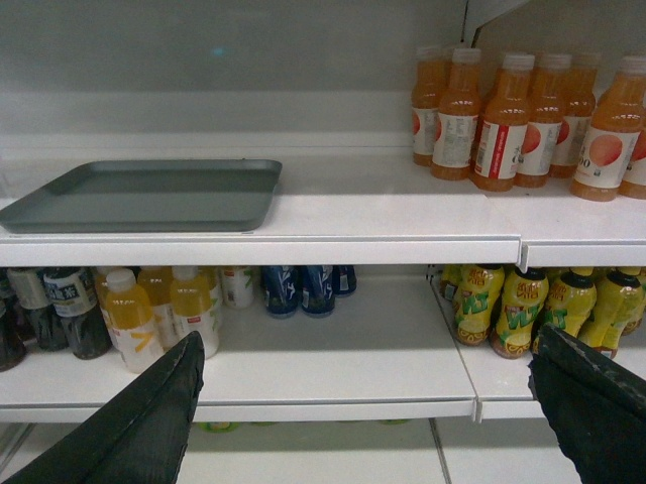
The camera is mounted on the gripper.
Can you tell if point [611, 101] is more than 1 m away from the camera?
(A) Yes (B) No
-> B
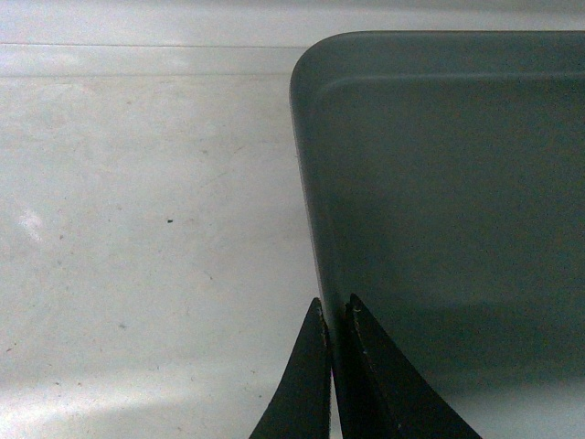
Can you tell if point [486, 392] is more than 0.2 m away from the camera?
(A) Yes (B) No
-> B
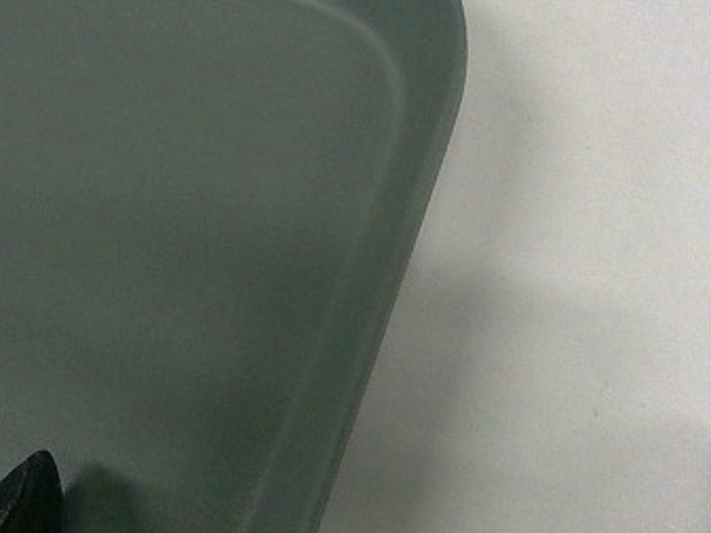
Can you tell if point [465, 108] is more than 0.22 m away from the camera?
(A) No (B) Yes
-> A
